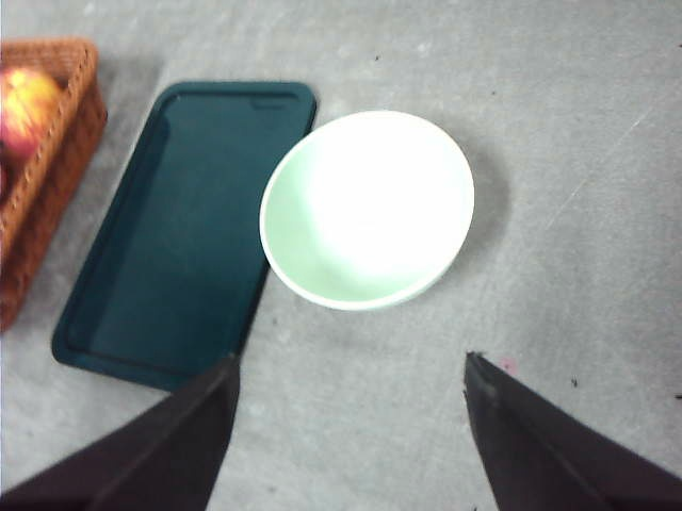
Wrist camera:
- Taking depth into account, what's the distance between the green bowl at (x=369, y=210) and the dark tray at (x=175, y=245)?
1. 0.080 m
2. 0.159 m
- 2
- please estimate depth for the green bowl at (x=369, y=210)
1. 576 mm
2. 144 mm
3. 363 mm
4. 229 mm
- 3
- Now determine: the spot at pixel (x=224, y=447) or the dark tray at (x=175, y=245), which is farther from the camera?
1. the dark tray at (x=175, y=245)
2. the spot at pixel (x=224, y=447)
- 1
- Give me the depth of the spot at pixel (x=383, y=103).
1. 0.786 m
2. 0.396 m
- 2
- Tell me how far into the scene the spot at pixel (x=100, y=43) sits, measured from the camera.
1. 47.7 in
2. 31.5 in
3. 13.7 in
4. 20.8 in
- 4
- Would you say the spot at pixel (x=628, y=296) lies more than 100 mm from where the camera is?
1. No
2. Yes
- 2
